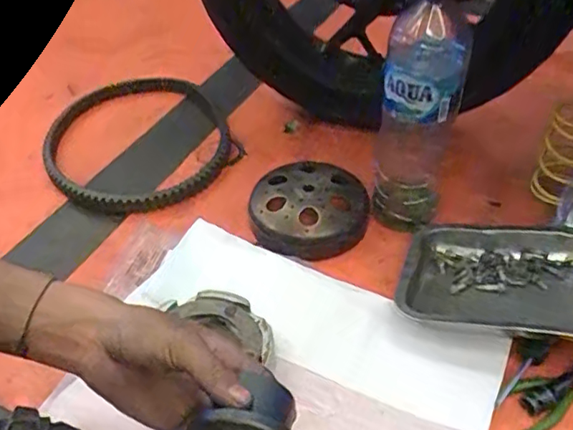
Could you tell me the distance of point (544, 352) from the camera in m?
0.561

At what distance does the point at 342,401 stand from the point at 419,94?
33.5cm

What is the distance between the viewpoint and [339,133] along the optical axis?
89.4 cm

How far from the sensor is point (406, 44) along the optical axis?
1.962 feet

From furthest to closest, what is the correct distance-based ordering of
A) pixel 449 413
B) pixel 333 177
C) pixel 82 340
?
pixel 333 177 → pixel 449 413 → pixel 82 340

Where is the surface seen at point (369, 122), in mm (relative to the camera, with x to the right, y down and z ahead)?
(136, -151, 924)

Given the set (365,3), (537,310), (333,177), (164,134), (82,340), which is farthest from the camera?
(164,134)

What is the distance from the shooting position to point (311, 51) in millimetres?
993

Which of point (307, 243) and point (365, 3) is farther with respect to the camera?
point (365, 3)

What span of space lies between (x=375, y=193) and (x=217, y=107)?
1.172ft

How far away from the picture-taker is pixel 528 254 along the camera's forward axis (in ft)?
2.189

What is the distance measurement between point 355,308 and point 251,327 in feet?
0.399

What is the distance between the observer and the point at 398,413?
553 millimetres

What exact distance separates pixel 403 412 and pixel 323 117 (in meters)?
0.524

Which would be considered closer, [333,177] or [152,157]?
[333,177]

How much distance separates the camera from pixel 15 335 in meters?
0.379

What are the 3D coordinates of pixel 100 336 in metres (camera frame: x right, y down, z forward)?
(-0.122, 0.080, 0.370)

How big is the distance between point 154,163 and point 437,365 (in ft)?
2.328

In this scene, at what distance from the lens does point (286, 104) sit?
3.201ft

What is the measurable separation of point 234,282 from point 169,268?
0.090m

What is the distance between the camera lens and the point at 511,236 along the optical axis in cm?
68.0

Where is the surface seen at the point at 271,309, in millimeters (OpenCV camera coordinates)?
(-17, 109, 650)

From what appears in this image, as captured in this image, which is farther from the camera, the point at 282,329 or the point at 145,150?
the point at 145,150
